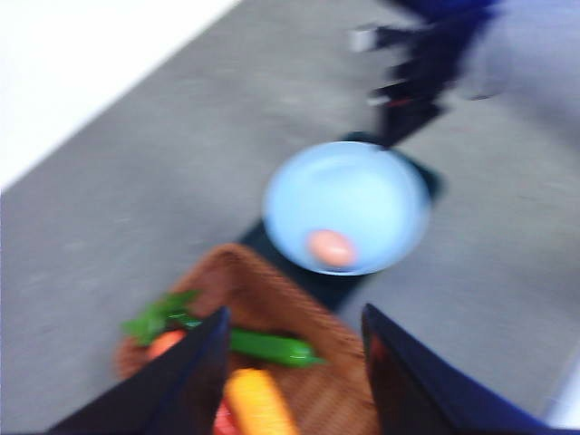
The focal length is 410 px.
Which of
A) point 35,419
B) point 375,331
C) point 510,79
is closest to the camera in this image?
point 375,331

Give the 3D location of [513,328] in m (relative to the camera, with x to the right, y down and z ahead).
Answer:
(0.236, 0.125, 0.462)

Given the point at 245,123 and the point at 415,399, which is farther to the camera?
the point at 245,123

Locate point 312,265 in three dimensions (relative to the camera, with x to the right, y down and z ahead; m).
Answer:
(0.013, 0.062, 0.514)

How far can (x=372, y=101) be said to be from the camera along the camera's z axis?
2.185 ft

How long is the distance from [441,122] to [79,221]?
0.575 m

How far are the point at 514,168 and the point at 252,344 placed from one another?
0.416 meters

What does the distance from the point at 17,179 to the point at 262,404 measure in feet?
1.941

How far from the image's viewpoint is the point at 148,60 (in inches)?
30.82

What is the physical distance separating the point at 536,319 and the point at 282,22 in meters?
0.673

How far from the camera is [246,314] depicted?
508mm

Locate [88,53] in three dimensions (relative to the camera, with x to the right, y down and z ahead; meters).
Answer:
(-0.356, -0.272, 0.691)

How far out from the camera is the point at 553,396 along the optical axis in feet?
1.390

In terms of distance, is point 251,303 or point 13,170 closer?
point 251,303

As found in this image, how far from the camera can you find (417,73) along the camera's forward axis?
0.431m

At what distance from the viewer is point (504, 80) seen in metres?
0.644

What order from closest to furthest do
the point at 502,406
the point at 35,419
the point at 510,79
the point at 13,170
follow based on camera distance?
the point at 502,406, the point at 35,419, the point at 510,79, the point at 13,170

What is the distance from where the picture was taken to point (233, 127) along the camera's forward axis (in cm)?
68.7

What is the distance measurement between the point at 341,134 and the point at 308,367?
35.1 centimetres

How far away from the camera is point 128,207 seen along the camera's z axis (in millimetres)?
639

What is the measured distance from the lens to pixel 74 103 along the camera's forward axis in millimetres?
719

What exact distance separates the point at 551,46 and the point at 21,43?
817 mm

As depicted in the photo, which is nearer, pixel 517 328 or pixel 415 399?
pixel 415 399
